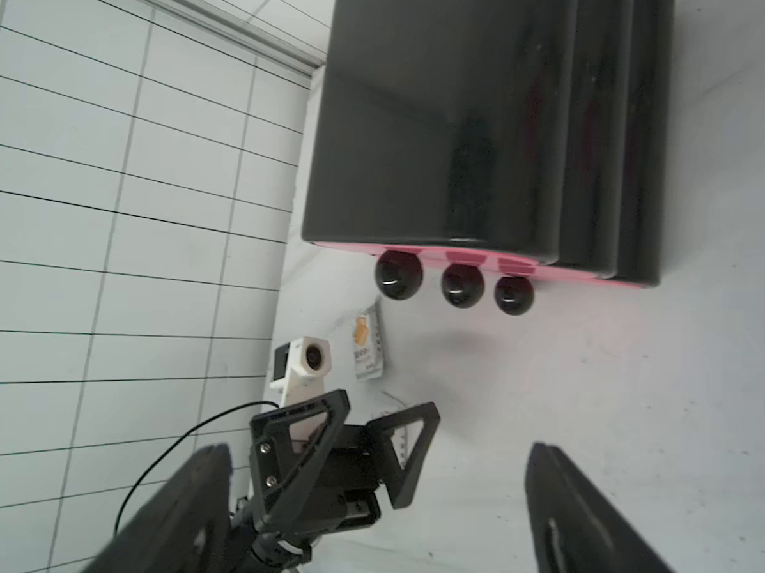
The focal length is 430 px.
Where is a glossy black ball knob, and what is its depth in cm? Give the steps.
Pixel: (397, 269)
Edge pixels: (374, 272), (422, 278)
Apparent span = √((422 − 374)² + (278 − 272)²) = 48 px
Actual span ≈ 3.2 cm
Depth = focal length × actual span ÷ apparent span = 430 × 3.2 ÷ 48 = 28.7 cm
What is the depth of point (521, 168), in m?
0.179
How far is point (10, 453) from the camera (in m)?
0.534
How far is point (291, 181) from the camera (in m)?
0.785
